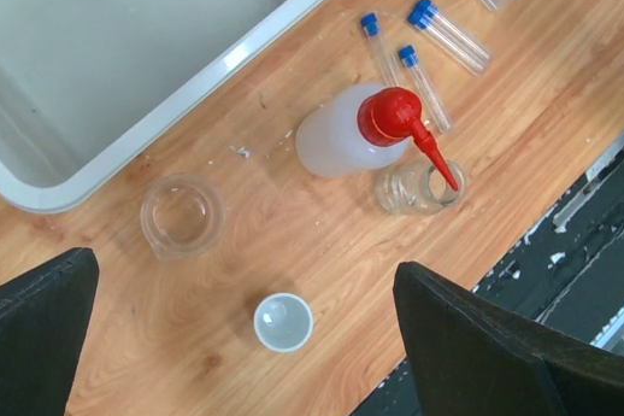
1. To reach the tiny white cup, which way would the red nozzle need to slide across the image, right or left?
left
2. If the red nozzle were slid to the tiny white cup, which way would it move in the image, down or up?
down
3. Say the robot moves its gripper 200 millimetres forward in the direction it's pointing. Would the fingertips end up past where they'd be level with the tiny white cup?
yes
